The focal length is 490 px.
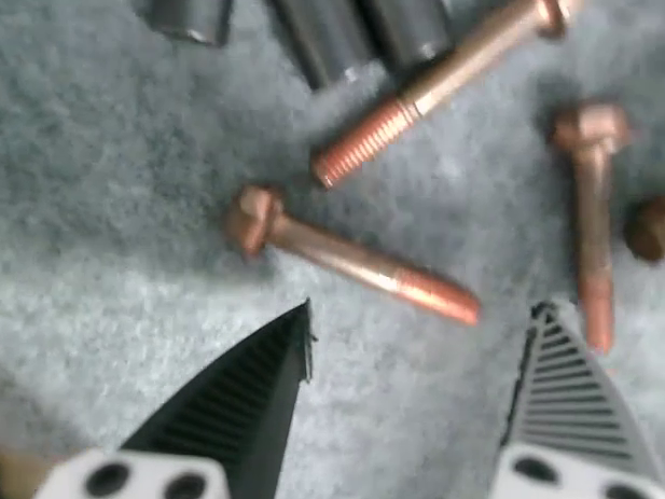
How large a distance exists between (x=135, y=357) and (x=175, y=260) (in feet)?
0.098

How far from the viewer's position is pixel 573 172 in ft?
0.438

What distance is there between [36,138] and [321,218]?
72mm

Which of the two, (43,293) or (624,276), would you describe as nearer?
(43,293)

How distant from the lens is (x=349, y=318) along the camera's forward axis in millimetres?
141

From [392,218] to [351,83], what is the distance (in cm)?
3.7

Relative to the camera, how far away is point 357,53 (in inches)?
4.27

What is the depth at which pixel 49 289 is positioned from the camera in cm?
12.6

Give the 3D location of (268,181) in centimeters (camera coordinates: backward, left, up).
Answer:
(-12.7, 1.7, 1.8)

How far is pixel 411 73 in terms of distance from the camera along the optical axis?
0.409ft

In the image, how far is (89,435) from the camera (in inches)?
5.39

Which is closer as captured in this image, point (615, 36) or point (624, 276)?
point (615, 36)

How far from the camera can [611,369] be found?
0.520 ft

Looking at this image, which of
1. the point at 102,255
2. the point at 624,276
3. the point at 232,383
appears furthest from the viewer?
the point at 624,276

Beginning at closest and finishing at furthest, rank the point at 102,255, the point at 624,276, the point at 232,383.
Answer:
the point at 232,383, the point at 102,255, the point at 624,276

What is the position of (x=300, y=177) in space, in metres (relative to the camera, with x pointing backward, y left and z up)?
(-0.128, 0.009, 0.019)

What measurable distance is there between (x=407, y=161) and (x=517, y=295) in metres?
0.054

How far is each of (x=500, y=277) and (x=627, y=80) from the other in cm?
6.3

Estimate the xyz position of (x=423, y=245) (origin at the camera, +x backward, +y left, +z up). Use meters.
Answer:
(-0.138, -0.026, 0.001)

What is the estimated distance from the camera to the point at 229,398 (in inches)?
3.84

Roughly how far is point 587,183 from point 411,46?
0.061m

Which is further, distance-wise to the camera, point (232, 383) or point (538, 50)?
point (538, 50)

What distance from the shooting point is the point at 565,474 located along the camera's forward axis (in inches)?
2.72
